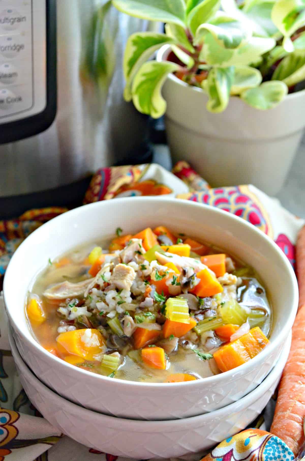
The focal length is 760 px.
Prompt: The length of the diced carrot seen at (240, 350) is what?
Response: 0.029 metres.

